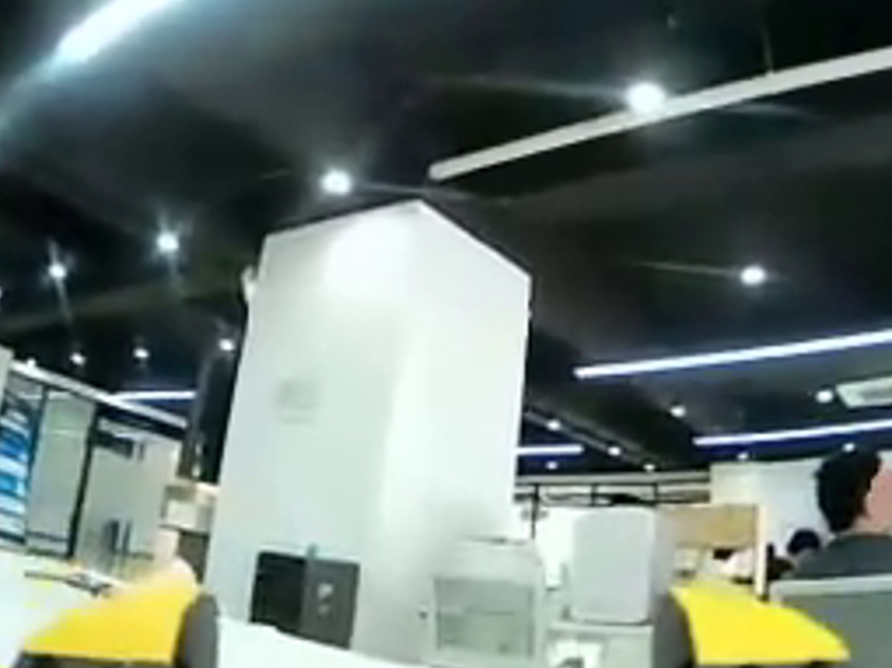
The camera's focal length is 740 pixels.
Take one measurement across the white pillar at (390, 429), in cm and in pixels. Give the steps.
Physical size ≈ 133.9 cm
Opposite edges: (231, 404), (511, 448)
Size in the image = √((511 - 231)² + (448 - 404)²) = 283 px
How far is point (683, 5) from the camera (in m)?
2.54
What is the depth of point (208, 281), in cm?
476.8
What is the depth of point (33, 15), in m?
2.80
